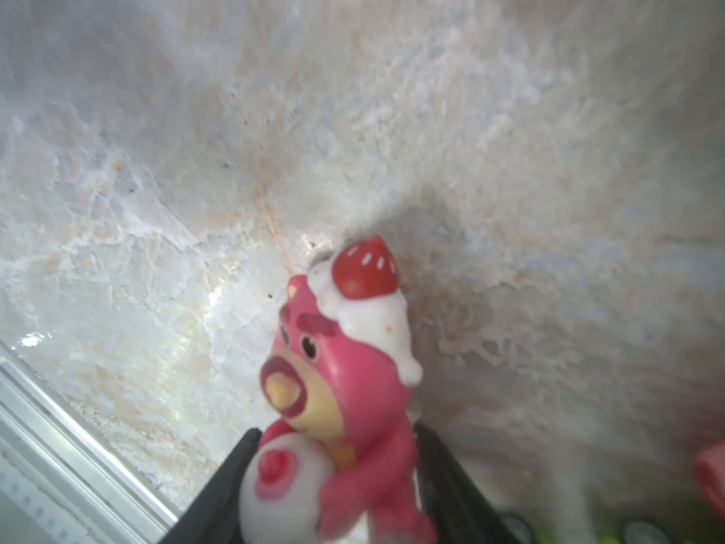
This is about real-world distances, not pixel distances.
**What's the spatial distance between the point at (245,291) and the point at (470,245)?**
My estimate is 6.7 centimetres.

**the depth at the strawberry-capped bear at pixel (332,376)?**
That's 5.8 centimetres.

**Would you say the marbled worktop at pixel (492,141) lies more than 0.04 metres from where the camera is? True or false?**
true

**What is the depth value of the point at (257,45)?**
Estimated at 7.1 centimetres.

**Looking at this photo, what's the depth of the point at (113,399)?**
Depth: 13.1 centimetres.

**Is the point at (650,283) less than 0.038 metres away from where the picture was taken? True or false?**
false

